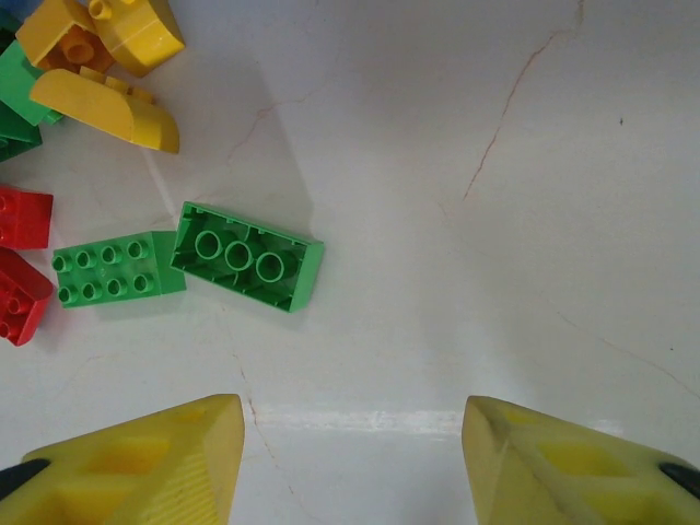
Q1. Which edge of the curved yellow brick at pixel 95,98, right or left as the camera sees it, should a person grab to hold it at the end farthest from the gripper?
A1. Left

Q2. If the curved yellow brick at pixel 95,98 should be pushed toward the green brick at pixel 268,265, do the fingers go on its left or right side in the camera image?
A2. Left

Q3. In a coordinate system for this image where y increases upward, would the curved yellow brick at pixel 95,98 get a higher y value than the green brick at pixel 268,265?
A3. Yes

